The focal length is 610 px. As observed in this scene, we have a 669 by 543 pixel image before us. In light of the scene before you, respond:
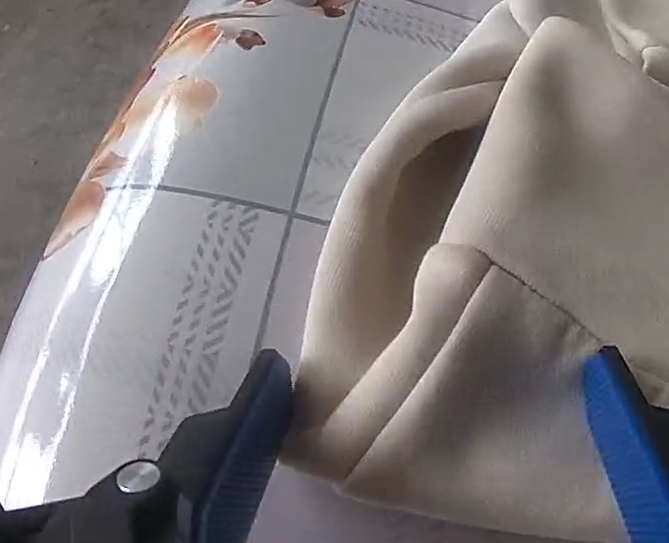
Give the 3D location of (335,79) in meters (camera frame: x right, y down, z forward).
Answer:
(-0.001, -0.058, 0.177)

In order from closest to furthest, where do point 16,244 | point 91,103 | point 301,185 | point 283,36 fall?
point 301,185, point 283,36, point 16,244, point 91,103

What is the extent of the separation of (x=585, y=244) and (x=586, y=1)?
0.12 metres

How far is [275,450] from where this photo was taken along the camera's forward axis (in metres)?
0.11

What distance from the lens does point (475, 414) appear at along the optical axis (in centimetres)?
11.4

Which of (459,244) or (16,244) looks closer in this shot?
(459,244)

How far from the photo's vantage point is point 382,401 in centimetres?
11.6

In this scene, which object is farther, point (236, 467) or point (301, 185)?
point (301, 185)

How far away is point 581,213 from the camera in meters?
0.13

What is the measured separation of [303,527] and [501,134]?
100 mm

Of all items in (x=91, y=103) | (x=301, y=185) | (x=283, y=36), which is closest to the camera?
(x=301, y=185)

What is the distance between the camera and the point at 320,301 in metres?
0.13

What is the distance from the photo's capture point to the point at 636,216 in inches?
5.09

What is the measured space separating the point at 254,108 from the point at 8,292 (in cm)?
60.3

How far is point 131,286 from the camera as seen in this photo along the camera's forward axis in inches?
5.68

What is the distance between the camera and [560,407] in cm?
11.6

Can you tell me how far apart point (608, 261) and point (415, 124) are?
57 mm

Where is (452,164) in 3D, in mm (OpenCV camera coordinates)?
(29, -27, 148)

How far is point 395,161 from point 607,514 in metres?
0.09

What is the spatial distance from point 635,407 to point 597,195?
5.8 centimetres

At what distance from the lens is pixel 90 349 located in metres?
0.14

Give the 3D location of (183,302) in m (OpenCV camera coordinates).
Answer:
(-0.037, 0.008, 0.142)

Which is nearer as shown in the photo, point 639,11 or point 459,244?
point 459,244
